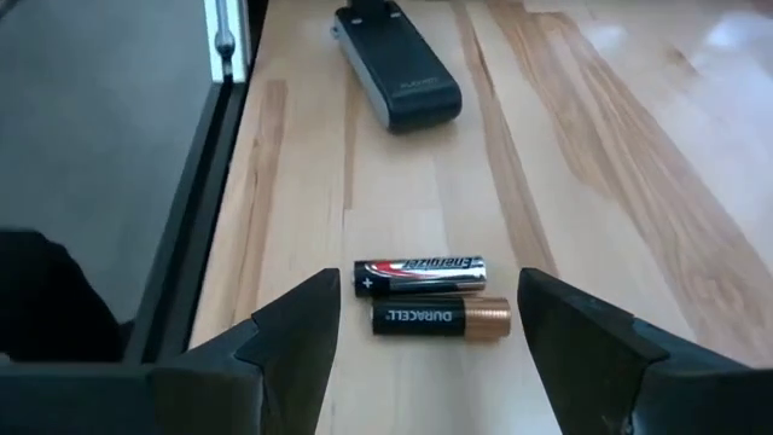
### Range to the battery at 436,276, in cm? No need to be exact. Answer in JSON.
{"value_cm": 15}

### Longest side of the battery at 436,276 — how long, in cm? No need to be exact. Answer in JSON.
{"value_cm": 5}

